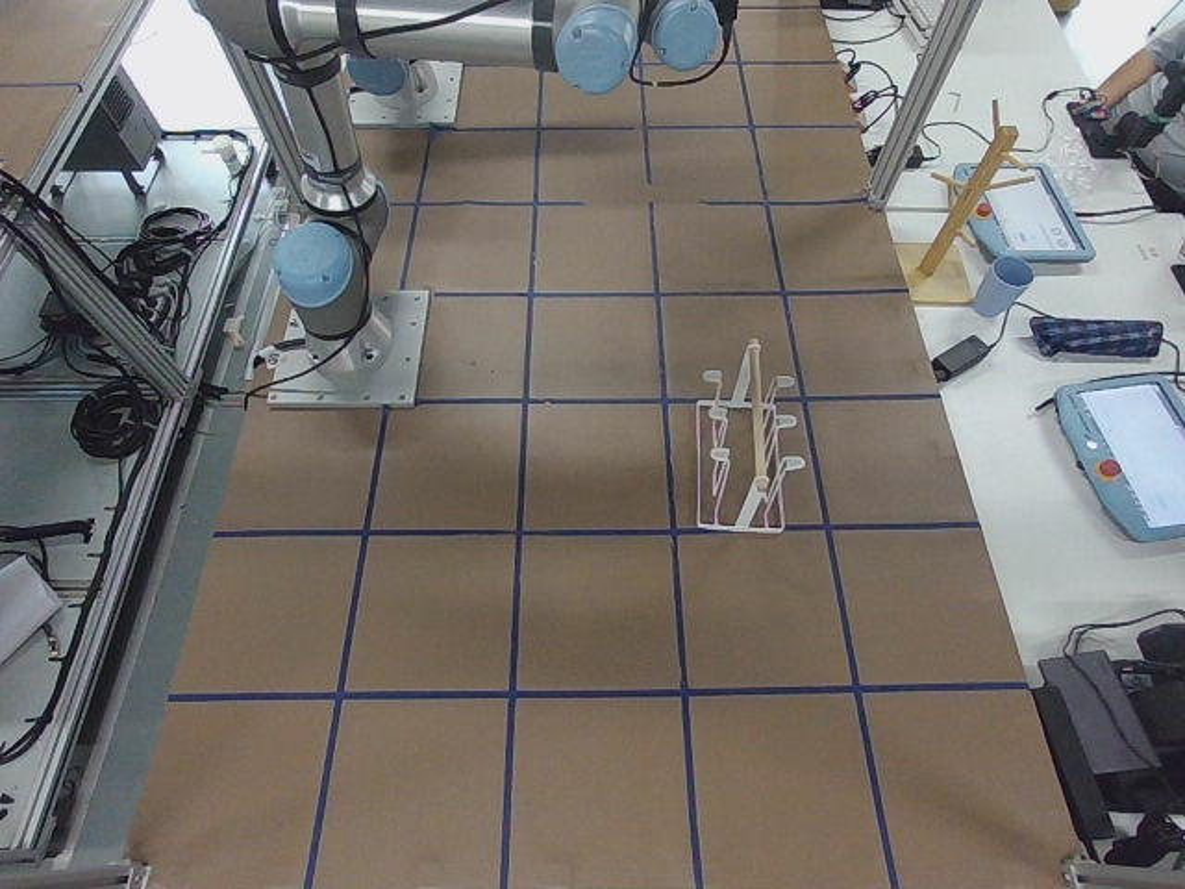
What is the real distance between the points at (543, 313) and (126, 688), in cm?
145.0
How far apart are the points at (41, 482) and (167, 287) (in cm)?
67.4
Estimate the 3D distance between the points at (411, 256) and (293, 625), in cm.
72.4
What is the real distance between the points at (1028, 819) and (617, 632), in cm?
56.6
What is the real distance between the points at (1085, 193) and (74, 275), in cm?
228.7
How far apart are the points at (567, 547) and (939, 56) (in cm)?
101.1
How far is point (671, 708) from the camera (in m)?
0.934
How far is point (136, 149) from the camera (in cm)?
223.1
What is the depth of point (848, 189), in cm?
143.2
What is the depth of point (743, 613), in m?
1.000
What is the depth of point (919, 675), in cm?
95.3
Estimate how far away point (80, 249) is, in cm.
155.0
